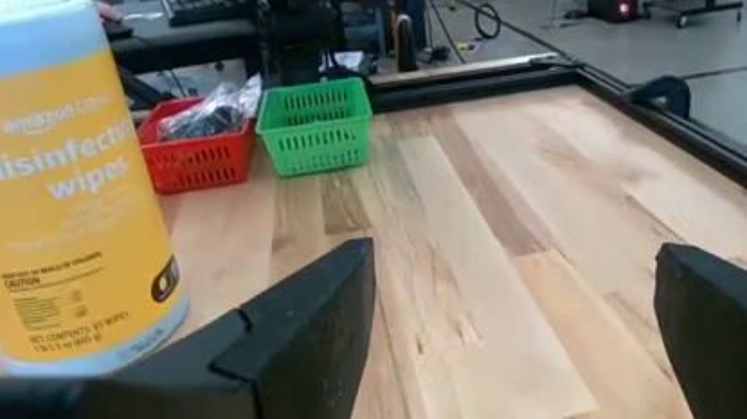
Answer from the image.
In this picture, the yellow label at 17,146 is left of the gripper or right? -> Left
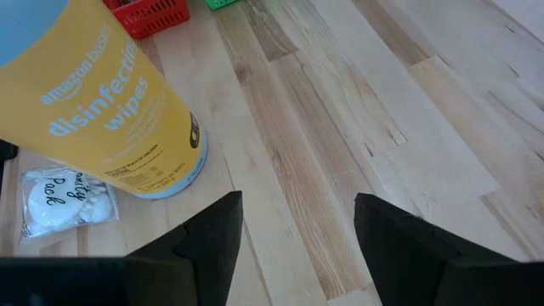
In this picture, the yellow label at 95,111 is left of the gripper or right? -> Left
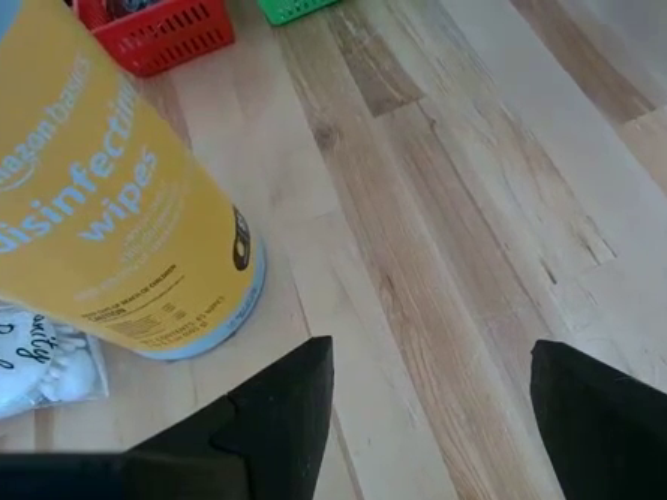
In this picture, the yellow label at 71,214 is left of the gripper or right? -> Left
